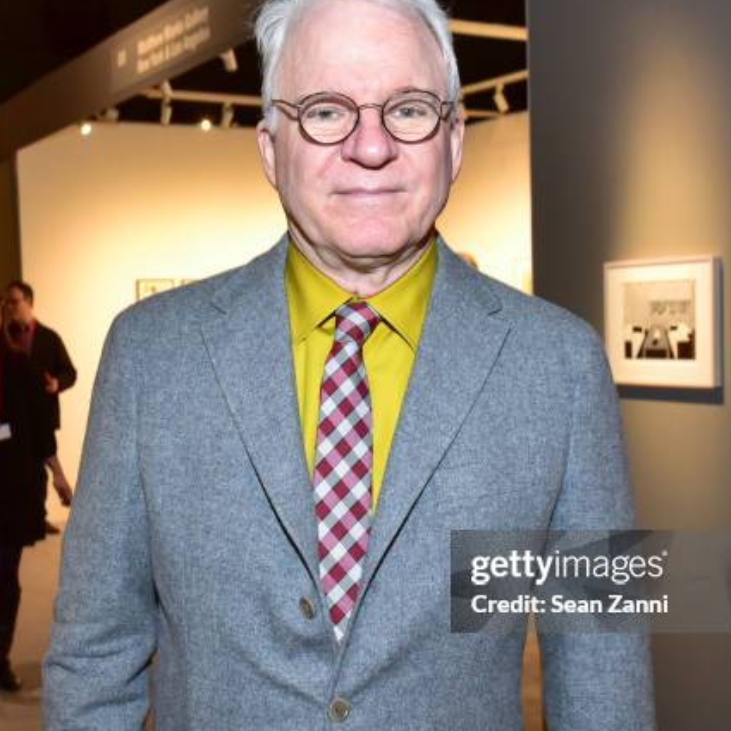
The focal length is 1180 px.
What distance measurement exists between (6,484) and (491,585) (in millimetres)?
4848

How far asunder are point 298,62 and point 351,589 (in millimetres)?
663

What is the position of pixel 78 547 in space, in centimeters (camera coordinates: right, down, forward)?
(-37, 23, 150)

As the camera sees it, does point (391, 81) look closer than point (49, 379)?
Yes

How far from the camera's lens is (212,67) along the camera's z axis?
17.0m

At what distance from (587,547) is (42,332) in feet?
27.5

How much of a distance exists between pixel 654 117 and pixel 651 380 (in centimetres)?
94

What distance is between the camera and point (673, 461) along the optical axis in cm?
424

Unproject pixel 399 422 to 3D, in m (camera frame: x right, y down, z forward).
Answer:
(0.04, 0.07, 1.47)

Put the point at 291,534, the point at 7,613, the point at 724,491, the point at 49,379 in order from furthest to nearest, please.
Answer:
1. the point at 49,379
2. the point at 7,613
3. the point at 724,491
4. the point at 291,534

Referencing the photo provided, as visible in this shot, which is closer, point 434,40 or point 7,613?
point 434,40

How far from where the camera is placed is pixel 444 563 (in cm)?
144

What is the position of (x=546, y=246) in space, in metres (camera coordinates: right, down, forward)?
(0.72, -0.47, 4.77)

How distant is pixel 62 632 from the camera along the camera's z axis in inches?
58.5

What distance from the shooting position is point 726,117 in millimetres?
3994

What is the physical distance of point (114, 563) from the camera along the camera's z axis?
1.48m

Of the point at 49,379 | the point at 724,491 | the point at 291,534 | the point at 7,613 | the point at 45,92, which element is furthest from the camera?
the point at 45,92

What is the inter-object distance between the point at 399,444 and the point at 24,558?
8.73 metres

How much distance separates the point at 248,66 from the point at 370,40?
528 inches

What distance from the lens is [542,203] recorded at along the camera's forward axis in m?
4.77

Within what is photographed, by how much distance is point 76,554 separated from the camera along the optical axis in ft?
4.90

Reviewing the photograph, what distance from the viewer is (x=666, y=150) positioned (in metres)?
4.24

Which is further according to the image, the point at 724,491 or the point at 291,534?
the point at 724,491
